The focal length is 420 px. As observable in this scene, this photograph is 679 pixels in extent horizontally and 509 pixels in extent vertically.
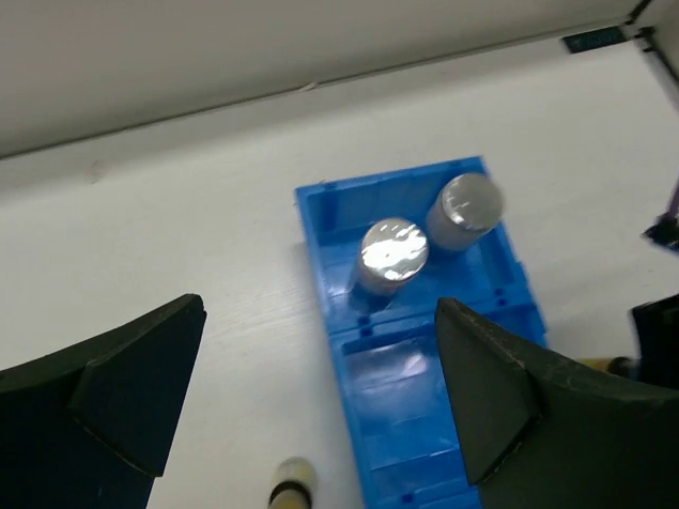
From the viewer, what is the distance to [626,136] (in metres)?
0.607

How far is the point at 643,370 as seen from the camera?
315 mm

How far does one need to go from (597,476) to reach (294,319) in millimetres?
446

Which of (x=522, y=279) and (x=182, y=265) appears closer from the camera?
(x=522, y=279)

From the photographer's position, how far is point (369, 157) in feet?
1.870

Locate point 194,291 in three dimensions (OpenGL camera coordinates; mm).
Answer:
(-174, -44, -498)

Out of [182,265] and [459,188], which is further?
[182,265]

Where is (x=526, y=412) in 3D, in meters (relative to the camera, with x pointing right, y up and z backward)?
(0.035, -0.030, -0.078)

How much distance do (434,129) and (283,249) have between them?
0.893 ft

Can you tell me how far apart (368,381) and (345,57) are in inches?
17.13

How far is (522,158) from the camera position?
58.4cm

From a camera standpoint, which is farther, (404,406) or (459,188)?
(404,406)

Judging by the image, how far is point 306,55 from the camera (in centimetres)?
56.3

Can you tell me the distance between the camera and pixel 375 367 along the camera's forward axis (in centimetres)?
48.0

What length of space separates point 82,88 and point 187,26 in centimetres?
15.3

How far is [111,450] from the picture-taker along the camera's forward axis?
0.089m

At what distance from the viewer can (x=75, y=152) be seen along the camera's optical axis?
0.547 meters

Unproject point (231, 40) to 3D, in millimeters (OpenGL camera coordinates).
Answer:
(-131, 259, -504)

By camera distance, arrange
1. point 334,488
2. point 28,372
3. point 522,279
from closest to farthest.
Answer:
point 28,372 < point 334,488 < point 522,279

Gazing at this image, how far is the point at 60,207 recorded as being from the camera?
521mm

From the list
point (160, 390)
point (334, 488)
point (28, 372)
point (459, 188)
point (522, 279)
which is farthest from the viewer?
point (522, 279)

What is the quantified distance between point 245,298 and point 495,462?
432 millimetres

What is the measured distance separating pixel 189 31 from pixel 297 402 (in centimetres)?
43.9
